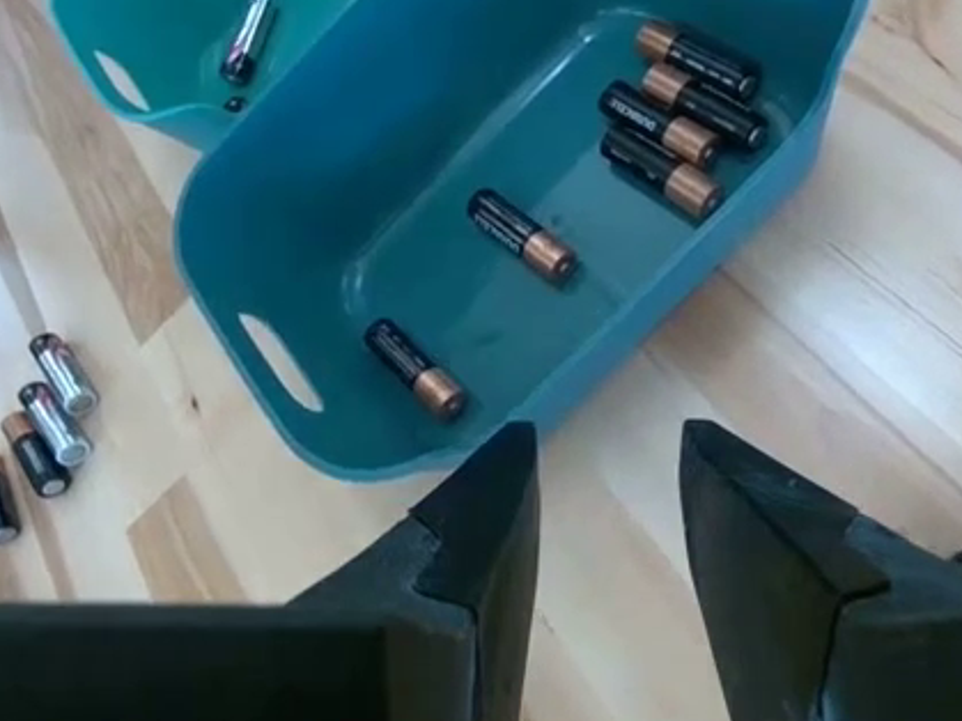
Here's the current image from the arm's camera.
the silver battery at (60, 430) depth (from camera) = 13.4 in
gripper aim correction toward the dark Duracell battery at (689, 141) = right: 1.7 in, up: 1.1 in
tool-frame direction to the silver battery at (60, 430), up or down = down
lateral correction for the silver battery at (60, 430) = left
